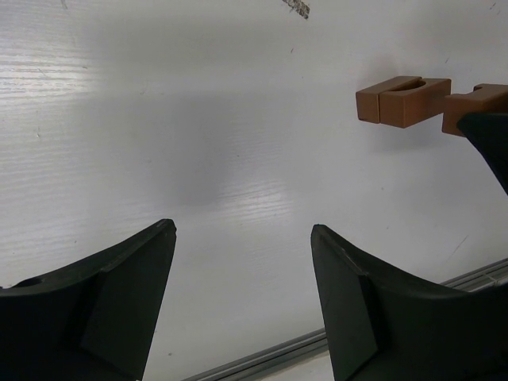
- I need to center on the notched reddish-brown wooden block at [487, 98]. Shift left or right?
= right
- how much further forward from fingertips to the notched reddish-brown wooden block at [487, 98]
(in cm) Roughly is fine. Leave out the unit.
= 11
